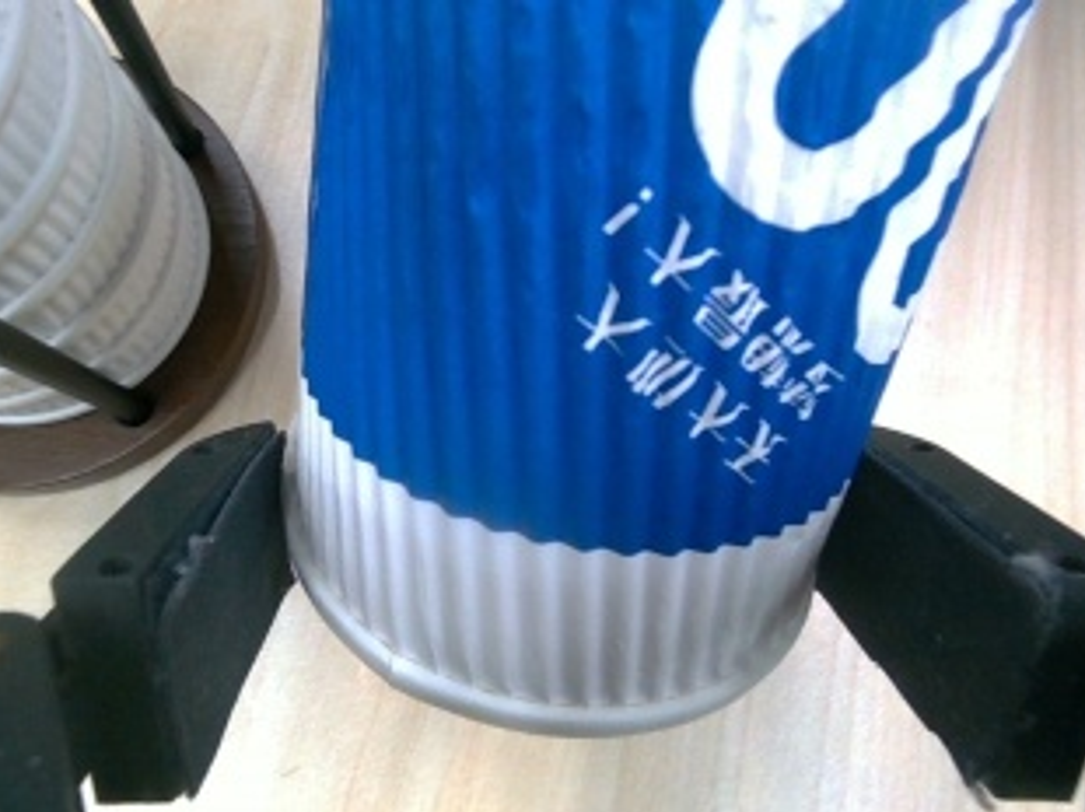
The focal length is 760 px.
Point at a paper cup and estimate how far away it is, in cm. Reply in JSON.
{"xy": [635, 183], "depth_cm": 4.8}
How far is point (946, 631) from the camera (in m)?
0.066
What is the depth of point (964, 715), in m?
0.065
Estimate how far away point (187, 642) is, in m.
0.066
